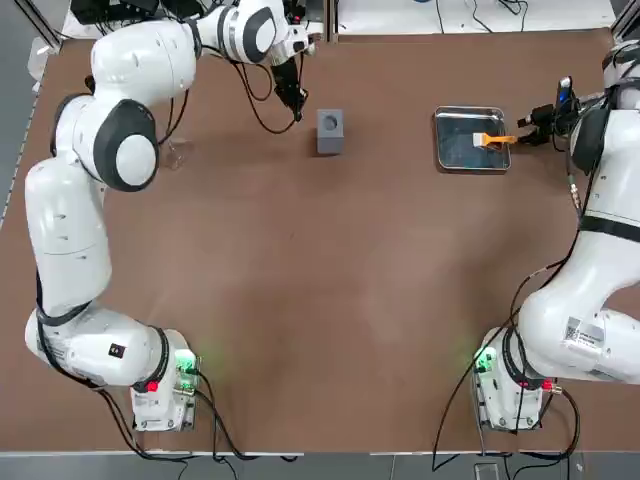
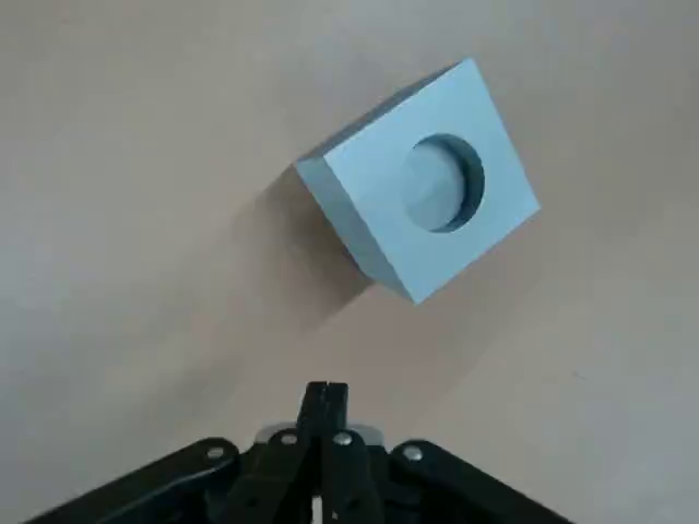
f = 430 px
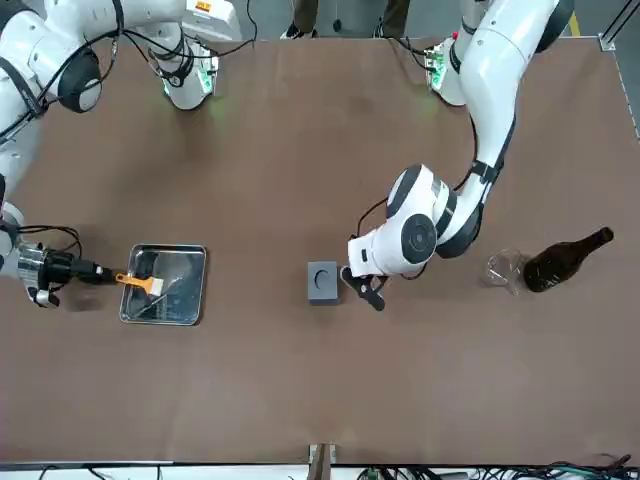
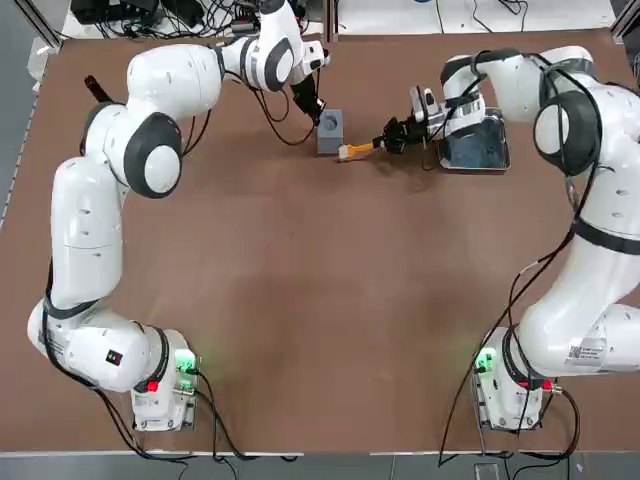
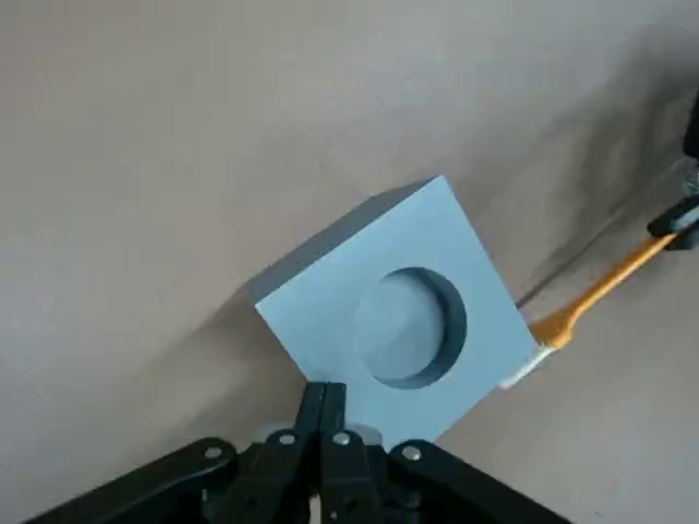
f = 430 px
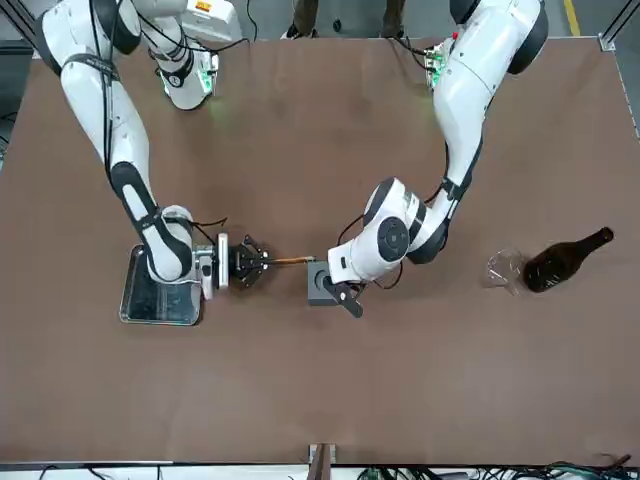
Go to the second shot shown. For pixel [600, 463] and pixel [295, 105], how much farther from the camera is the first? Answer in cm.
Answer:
Close to 14.9 centimetres.
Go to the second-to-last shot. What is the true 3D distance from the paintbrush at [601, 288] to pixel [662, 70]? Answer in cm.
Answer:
Best guess: 18.7 centimetres.
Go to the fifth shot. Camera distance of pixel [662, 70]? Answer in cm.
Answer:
Its depth is about 30.1 centimetres.
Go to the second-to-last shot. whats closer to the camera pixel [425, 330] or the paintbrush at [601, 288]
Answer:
That's pixel [425, 330].
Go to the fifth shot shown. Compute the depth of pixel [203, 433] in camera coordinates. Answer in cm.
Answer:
Its depth is about 22.9 centimetres.
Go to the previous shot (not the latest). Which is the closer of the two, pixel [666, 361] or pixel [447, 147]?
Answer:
Pixel [447, 147].
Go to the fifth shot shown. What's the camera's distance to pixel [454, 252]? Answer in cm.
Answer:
Its depth is about 17.6 centimetres.
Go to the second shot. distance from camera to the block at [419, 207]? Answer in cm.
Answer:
About 22.9 centimetres.
